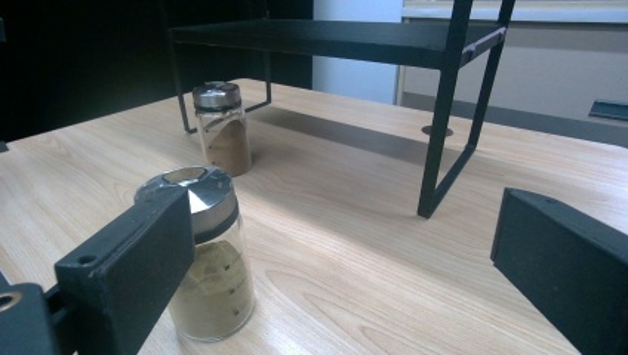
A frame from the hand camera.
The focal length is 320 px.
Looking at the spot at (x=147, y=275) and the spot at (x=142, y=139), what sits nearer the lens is the spot at (x=147, y=275).
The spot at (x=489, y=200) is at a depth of eighteen inches.
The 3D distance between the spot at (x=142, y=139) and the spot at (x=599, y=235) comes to twenty-nine inches.
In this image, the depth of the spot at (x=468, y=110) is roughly sixty-five inches.
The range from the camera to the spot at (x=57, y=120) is thirty-seven inches.
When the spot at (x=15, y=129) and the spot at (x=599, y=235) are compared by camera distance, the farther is the spot at (x=15, y=129).
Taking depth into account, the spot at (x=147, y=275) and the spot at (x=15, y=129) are forty-five inches apart.
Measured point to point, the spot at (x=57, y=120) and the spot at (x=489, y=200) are forty-five inches apart.
